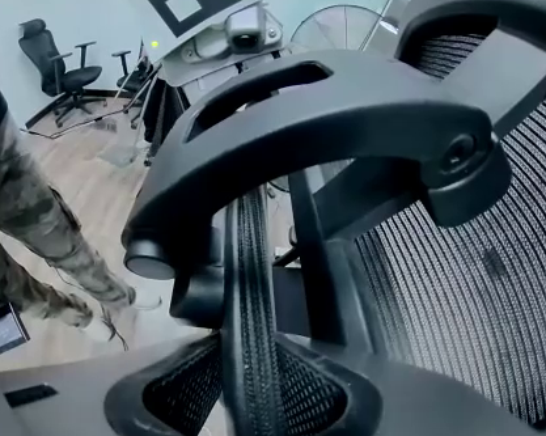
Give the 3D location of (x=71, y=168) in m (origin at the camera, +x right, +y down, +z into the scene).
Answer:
(-1.508, -0.423, 1.044)

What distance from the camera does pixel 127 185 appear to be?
1.156 meters

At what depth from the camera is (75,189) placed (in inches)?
38.36

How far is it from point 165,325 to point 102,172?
1.194 meters

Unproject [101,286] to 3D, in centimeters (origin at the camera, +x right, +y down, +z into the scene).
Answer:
(-63.7, 24.8, 55.0)

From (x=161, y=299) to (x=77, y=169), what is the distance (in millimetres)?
1221

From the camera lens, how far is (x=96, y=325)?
632 millimetres

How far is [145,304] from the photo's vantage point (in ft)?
2.580

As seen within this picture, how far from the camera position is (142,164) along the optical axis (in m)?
1.303

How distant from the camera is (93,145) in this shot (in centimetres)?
123.4

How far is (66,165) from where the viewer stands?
103.5 centimetres

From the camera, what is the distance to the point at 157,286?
34.87 inches

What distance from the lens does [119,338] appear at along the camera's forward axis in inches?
25.87

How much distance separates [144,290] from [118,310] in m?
0.174

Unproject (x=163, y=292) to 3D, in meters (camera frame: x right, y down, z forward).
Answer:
(-0.563, 0.384, 0.879)
